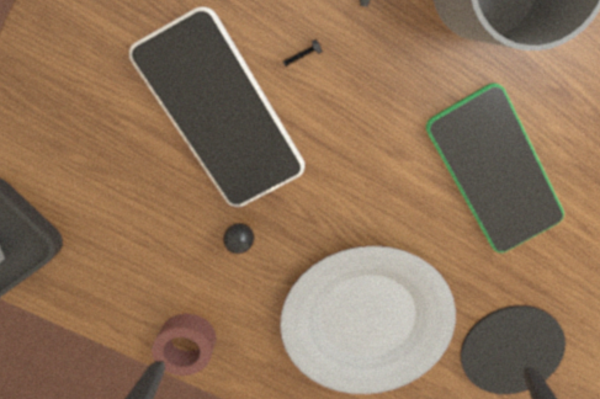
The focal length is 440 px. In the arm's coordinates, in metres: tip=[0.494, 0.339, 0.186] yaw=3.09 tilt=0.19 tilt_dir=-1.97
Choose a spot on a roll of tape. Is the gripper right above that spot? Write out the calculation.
Roll of tape: pixel (179, 356)
Spot straight below the gripper: (328, 138)
Gap right in the picture ≈ -0.135 m
Gap up in the picture ≈ -0.202 m
Picture right, in the arm's axes = (cos(yaw), sin(yaw)) = (cos(3.09), sin(3.09)) = (-0.999, 0.052)
Picture up, in the arm's axes = (-sin(yaw), cos(yaw)) = (-0.052, -0.999)
Move = gap right × picture right + gap up × picture up = -0.135 × (-0.999, 0.052) + (-0.202) × (-0.052, -0.999) = (0.145, 0.195) m
Goal = tip + move = (0.494, 0.339) + (0.145, 0.195) = (0.639, 0.534) m
Distance to move = √(0.145² + 0.195²) = 0.243 m
Lined up (within 0.02 m)? 0.243 ≥ 0.02, so no
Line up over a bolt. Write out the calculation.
Bolt: pixel (303, 53)
Spot straight below the gripper: (328, 138)
Gap right in the picture ≈ -0.018 m
Gap up in the picture ≈ 0.067 m
Picture right, in the arm's axes = (cos(yaw), sin(yaw)) = (cos(3.09), sin(3.09)) = (-0.999, 0.052)
Picture up, in the arm's axes = (-sin(yaw), cos(yaw)) = (-0.052, -0.999)
Move = gap right × picture right + gap up × picture up = -0.018 × (-0.999, 0.052) + 0.067 × (-0.052, -0.999) = (0.014, -0.068) m
Goal = tip + move = (0.494, 0.339) + (0.014, -0.068) = (0.508, 0.271) m
Distance to move = √(0.014² + (-0.068)²) = 0.069 m
Lined up before the move (within 0.02 m)? 0.069 ≥ 0.02, so no
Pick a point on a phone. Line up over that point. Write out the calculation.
Phone: pixel (217, 106)
Spot straight below the gripper: (328, 138)
Gap right in the picture ≈ -0.084 m
Gap up in the picture ≈ 0.028 m
Picture right, in the arm's axes = (cos(yaw), sin(yaw)) = (cos(3.09), sin(3.09)) = (-0.999, 0.052)
Picture up, in the arm's axes = (-sin(yaw), cos(yaw)) = (-0.052, -0.999)
Move = gap right × picture right + gap up × picture up = -0.084 × (-0.999, 0.052) + 0.028 × (-0.052, -0.999) = (0.082, -0.032) m
Goal = tip + move = (0.494, 0.339) + (0.082, -0.032) = (0.576, 0.307) m
Distance to move = √(0.082² + (-0.032)²) = 0.088 m
Lined up before the move (within 0.02 m)? 0.088 ≥ 0.02, so no
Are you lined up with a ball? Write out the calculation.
Ball: pixel (238, 238)
Spot straight below the gripper: (328, 138)
Gap right in the picture ≈ -0.071 m
Gap up in the picture ≈ -0.076 m
Picture right, in the arm's axes = (cos(yaw), sin(yaw)) = (cos(3.09), sin(3.09)) = (-0.999, 0.052)
Picture up, in the arm's axes = (-sin(yaw), cos(yaw)) = (-0.052, -0.999)
Move = gap right × picture right + gap up × picture up = -0.071 × (-0.999, 0.052) + (-0.076) × (-0.052, -0.999) = (0.075, 0.072) m
Goal = tip + move = (0.494, 0.339) + (0.075, 0.072) = (0.569, 0.411) m
Distance to move = √(0.075² + 0.072²) = 0.104 m
Lined up (within 0.02 m)? 0.104 ≥ 0.02, so no
